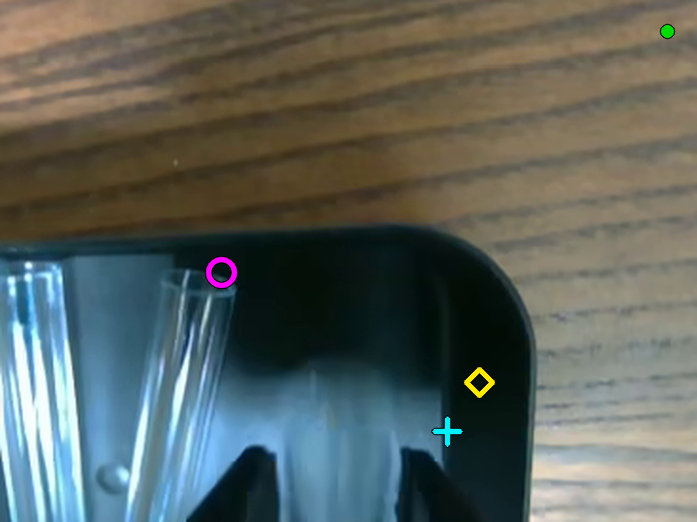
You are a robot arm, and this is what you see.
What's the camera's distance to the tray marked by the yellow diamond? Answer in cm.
14.0 centimeters
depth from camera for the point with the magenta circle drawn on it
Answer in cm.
14.0 centimeters
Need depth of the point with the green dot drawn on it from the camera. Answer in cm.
13.1 centimeters
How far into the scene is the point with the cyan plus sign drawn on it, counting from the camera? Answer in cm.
14.3 centimeters
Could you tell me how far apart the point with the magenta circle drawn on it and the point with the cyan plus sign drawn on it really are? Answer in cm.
6.4 centimeters
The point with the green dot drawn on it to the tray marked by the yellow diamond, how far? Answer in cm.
8.4 centimeters
